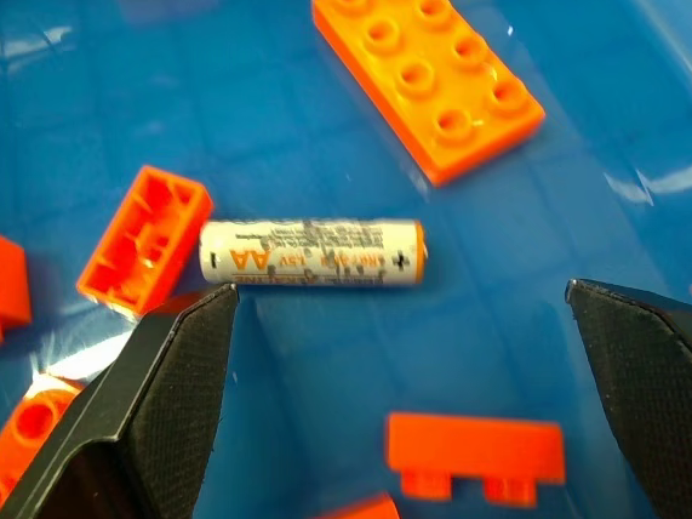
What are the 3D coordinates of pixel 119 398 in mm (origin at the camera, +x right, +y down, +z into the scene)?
(-29, 18, 59)

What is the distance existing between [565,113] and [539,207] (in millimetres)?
31

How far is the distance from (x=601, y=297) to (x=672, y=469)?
0.03 m

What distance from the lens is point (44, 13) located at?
0.14 metres

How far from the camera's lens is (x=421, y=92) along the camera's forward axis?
0.12 m

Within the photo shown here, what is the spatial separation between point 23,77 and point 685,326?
0.17m

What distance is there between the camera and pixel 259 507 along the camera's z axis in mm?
95

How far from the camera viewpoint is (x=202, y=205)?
111 millimetres

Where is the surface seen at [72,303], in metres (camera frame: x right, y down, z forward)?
(-0.065, 0.010, 0.110)

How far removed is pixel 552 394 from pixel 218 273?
0.08 m

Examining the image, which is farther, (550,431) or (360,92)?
(360,92)

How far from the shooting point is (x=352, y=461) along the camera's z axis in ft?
0.33

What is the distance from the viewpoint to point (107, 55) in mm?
136

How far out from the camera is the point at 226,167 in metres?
0.12

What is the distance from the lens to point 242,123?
0.424 feet

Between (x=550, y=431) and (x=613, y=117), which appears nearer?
(x=550, y=431)

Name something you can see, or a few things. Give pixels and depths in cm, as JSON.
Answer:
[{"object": "small orange brick", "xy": [141, 249], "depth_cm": 10.7}]
